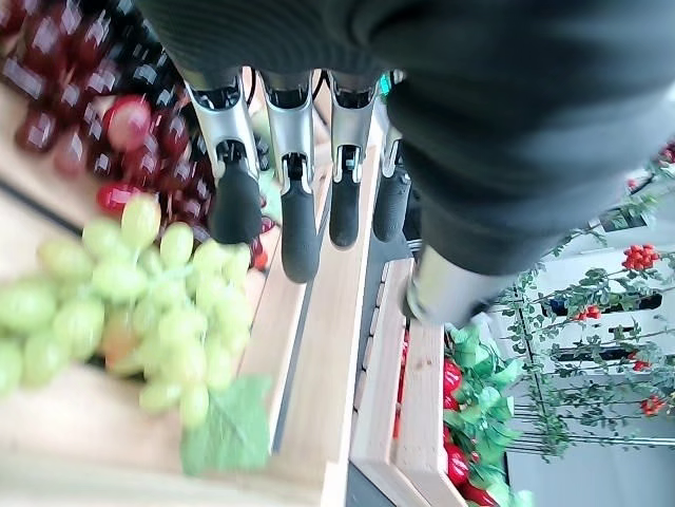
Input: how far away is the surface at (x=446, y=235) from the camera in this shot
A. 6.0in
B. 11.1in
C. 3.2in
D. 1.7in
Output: C.
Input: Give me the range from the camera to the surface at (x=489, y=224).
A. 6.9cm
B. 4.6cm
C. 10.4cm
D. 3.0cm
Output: A.
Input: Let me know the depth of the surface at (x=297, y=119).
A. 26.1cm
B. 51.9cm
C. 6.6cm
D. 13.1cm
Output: D.
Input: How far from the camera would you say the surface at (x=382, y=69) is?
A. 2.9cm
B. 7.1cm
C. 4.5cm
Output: B.
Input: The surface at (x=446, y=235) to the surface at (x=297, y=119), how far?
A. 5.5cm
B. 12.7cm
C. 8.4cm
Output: C.
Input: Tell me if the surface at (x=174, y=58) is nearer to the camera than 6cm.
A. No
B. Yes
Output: A.
